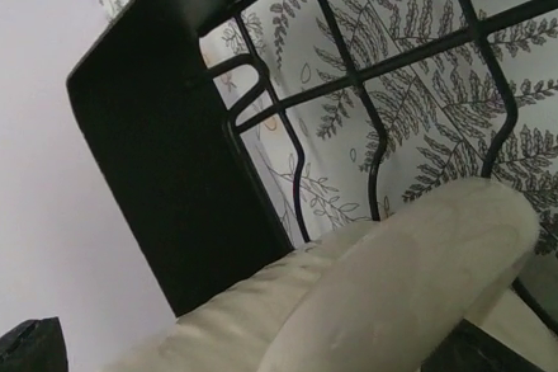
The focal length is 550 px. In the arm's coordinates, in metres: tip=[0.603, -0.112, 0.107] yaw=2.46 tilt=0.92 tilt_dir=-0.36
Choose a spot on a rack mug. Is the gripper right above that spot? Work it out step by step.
Rack mug: at (377, 278)
Spot straight below the gripper: (518, 139)
Offset right in the picture ≈ 0.015 m, after correcting for the viewing angle (in raw pixels, the point is left of the landing spot)
Offset up in the picture ≈ 0.023 m, after correcting for the viewing angle (in raw pixels, the point is below the landing spot)
Picture right, in the arm's axes = (cos(yaw), sin(yaw)) = (cos(2.46), sin(2.46)) = (-0.777, 0.630)
Picture up, in the arm's axes = (-sin(yaw), cos(yaw)) = (-0.630, -0.777)
Move = offset right × picture right + offset up × picture up = 0.015 × (-0.777, 0.630) + 0.023 × (-0.630, -0.777) = (-0.026, -0.008) m
New position = tip + move = (0.603, -0.112) + (-0.026, -0.008) = (0.577, -0.120) m
Length of the move = √((-0.026)² + (-0.008)²) = 0.027 m
Lined up (within 0.02 m)? 0.027 ≥ 0.02, so no
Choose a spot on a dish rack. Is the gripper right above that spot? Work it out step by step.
Dish rack: at (161, 137)
Spot straight below the gripper: (518, 139)
Offset right in the picture ≈ -0.084 m
Offset up in the picture ≈ -0.023 m
Picture right, in the arm's axes = (cos(yaw), sin(yaw)) = (cos(2.46), sin(2.46)) = (-0.777, 0.630)
Picture up, in the arm's axes = (-sin(yaw), cos(yaw)) = (-0.630, -0.777)
Move = offset right × picture right + offset up × picture up = -0.084 × (-0.777, 0.630) + (-0.023) × (-0.630, -0.777) = (0.080, -0.035) m
New position = tip + move = (0.603, -0.112) + (0.080, -0.035) = (0.683, -0.147) m
Length of the move = √(0.080² + (-0.035)²) = 0.087 m
Lined up (within 0.02 m)? 0.087 ≥ 0.02, so no
